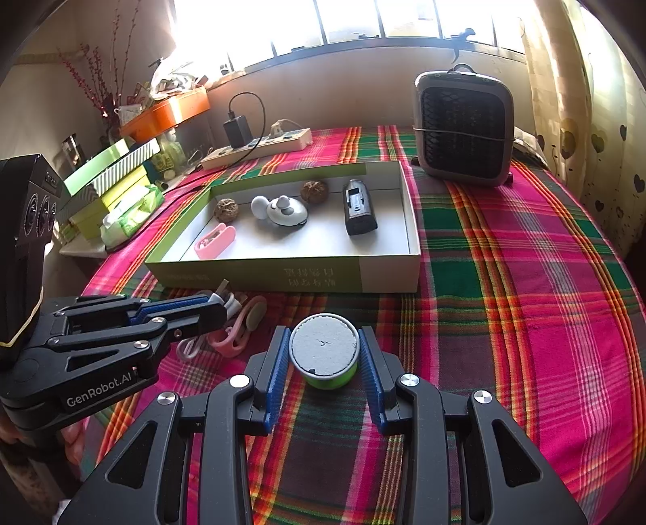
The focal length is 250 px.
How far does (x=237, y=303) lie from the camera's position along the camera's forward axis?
161 mm

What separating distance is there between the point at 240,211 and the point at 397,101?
18.40 inches

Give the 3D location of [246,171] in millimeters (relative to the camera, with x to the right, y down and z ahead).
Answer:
(-135, -179, 409)

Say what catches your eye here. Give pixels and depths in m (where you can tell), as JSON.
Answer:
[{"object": "plaid cloth", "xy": [504, 258], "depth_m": 0.163}, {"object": "sunny window", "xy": [363, 20]}]

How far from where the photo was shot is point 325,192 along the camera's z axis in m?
0.255

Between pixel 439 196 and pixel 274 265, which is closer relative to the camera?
pixel 274 265

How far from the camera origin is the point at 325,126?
56.2cm

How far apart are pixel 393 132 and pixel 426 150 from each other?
0.769 feet

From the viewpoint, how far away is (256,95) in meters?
0.533

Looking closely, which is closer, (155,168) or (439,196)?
(439,196)

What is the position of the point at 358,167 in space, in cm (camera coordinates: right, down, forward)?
(3.9, -11.0, 24.7)

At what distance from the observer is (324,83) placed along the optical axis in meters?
0.483

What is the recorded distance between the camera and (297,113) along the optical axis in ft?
1.812

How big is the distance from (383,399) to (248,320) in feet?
0.374

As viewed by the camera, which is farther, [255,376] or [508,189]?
[508,189]

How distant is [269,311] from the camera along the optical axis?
0.582 ft

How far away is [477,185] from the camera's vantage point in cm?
23.8

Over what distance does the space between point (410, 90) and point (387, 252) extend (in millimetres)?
498
